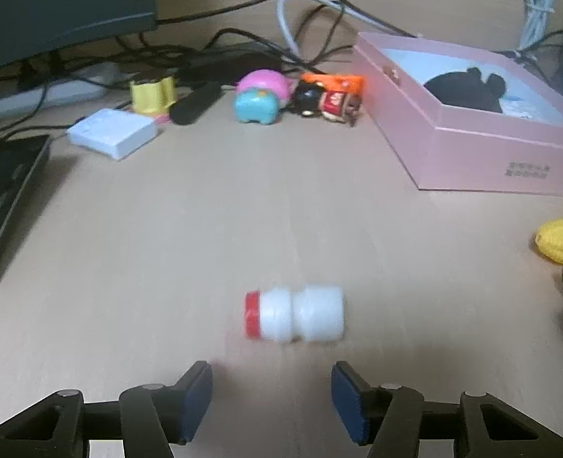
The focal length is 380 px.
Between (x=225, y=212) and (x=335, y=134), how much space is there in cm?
13.6

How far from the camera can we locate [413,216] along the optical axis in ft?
0.820

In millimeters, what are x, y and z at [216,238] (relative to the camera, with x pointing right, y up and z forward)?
(-39, -5, 230)

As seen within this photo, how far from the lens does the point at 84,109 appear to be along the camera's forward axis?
382 millimetres

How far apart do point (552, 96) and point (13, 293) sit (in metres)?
0.500

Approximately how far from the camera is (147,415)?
0.261ft

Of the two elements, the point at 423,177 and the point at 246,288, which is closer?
the point at 246,288

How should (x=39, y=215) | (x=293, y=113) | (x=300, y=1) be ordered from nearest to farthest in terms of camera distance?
1. (x=39, y=215)
2. (x=293, y=113)
3. (x=300, y=1)

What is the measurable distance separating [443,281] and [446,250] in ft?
0.087

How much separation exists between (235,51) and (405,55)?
18.9 cm

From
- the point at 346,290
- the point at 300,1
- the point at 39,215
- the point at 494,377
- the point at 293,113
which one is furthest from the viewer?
the point at 300,1

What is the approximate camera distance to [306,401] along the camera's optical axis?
156 mm

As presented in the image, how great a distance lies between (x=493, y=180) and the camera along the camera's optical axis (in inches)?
10.56

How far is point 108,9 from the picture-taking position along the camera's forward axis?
0.934ft

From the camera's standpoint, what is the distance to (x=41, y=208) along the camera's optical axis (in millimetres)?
255

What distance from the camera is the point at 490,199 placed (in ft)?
0.887

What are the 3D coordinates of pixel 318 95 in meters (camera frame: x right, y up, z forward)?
(0.033, 0.122, 0.337)

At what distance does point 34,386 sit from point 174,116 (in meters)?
0.258

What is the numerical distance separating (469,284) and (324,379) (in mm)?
107

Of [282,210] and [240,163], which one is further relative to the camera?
[240,163]

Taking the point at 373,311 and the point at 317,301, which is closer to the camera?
the point at 317,301

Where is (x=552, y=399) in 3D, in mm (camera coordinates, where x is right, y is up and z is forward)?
(144, -83, 151)

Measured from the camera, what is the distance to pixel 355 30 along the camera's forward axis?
452 millimetres
